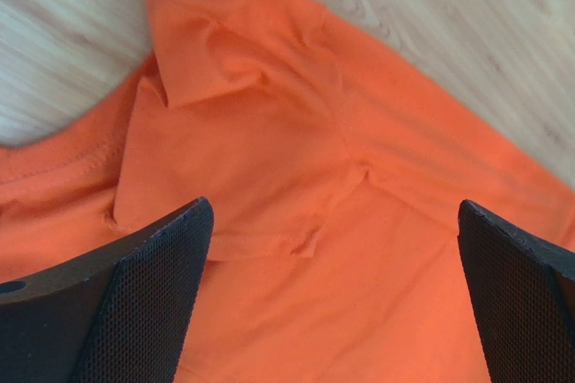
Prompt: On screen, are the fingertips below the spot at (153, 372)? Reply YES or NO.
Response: NO.

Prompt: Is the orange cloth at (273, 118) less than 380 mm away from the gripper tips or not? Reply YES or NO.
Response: YES.

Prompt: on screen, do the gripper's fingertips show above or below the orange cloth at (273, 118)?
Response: Below.

